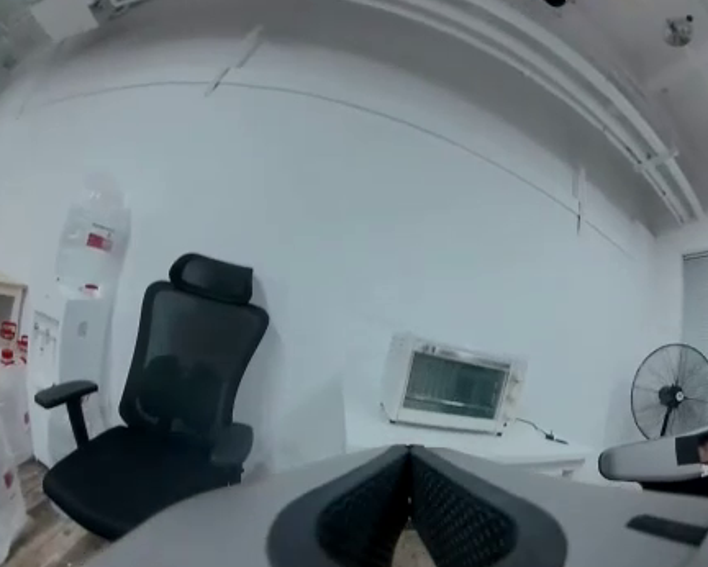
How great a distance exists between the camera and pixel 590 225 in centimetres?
133.9

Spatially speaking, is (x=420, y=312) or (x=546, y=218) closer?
(x=420, y=312)

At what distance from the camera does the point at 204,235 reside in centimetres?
111.5

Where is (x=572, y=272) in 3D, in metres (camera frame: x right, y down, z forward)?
(1.409, -0.127, 1.248)

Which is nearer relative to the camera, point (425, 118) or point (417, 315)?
point (417, 315)

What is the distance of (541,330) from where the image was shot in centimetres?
116.0

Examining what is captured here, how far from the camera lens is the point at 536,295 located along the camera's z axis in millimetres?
1191

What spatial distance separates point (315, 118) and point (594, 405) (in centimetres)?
255.9

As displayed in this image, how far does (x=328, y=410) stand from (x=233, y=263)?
2.554ft

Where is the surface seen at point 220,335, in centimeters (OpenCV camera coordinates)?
(-52.7, 18.6, 92.7)

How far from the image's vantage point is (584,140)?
1.511 m

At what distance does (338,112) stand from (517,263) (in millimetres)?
1291

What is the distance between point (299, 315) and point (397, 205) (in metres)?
0.697

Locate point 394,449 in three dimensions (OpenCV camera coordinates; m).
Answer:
(0.015, 0.070, 0.089)

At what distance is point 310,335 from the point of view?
107.2 cm

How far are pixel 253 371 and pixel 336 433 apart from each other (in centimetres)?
46.3

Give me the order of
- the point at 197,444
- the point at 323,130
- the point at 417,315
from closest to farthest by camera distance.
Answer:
the point at 197,444
the point at 417,315
the point at 323,130

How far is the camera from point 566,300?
1.209 metres

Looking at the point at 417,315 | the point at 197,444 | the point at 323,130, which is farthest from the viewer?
the point at 323,130

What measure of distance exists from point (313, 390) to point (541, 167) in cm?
196.7

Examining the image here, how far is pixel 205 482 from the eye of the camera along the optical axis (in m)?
0.577

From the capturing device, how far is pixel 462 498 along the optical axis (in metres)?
0.054

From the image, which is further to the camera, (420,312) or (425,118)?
(425,118)
